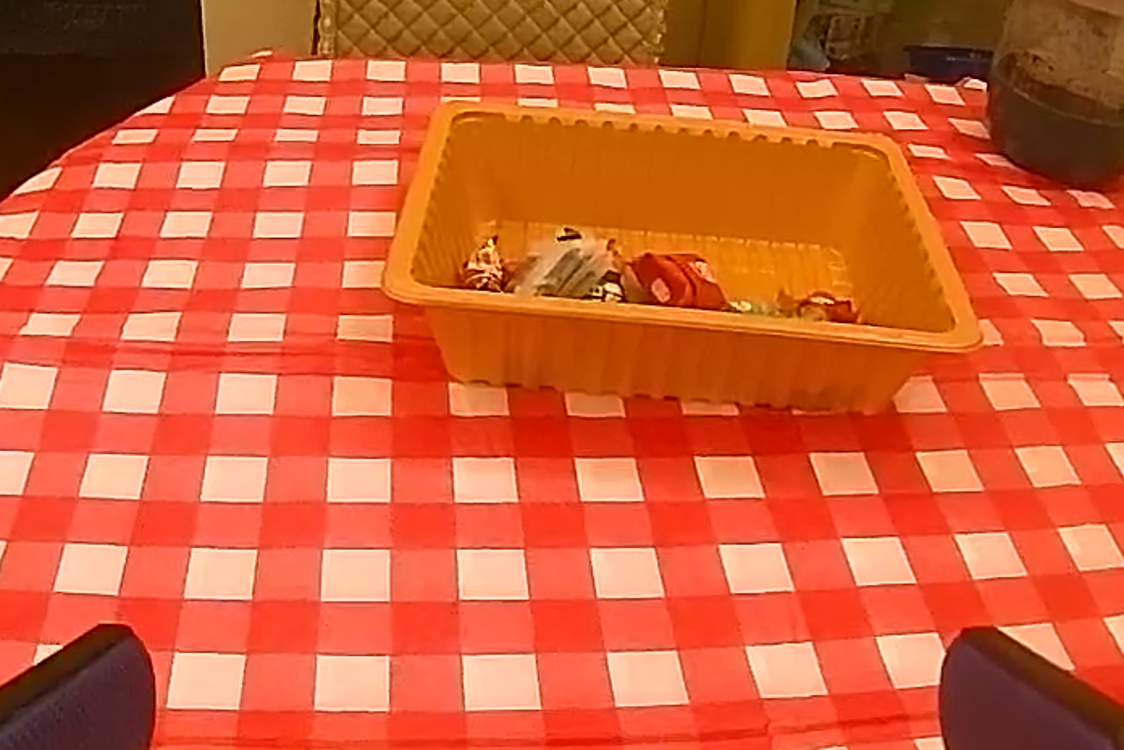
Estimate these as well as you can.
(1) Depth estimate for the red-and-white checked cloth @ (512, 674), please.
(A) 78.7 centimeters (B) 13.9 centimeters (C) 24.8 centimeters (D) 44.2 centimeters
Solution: D
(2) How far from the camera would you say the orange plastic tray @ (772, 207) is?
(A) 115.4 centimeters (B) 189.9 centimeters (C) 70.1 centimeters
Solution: C
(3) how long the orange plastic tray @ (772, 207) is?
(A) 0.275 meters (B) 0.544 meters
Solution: A
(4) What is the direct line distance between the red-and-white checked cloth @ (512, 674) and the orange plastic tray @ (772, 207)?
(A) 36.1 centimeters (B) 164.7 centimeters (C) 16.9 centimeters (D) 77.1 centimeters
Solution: A
